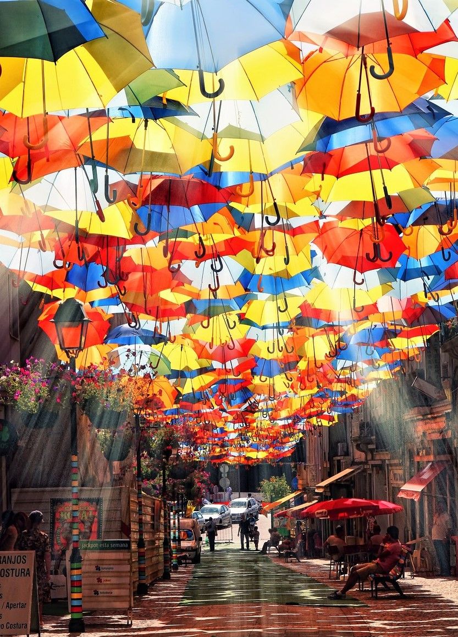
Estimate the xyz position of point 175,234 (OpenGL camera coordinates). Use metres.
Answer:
(-0.76, 1.19, -12.35)

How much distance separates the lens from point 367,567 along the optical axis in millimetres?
17641

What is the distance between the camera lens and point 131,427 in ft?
78.4

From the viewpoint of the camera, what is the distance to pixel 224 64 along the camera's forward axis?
7.59 metres

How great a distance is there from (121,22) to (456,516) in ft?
69.3

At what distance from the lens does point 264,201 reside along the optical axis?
1095cm

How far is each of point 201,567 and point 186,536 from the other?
3.51m

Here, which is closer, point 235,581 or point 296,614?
point 296,614

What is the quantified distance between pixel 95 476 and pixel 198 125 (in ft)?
57.6

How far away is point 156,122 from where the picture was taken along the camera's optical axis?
32.9ft

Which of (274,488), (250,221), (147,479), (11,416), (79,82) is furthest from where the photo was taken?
(274,488)

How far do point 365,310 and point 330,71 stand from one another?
8639mm

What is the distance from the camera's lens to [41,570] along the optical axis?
14.8 meters

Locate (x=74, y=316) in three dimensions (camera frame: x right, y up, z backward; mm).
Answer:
(-2413, 26, -13523)

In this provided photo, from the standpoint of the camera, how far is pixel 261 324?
56.0ft

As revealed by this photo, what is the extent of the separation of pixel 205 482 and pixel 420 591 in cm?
4839

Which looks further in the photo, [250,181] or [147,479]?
[147,479]

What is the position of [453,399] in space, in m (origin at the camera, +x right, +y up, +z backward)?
(6.37, -2.30, -24.59)

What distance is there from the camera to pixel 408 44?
7852 millimetres

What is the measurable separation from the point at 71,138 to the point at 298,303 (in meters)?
7.96

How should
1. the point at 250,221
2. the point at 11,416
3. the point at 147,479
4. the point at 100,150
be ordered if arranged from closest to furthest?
the point at 100,150 → the point at 250,221 → the point at 11,416 → the point at 147,479

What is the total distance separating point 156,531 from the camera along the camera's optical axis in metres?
26.9

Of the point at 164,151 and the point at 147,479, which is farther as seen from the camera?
the point at 147,479
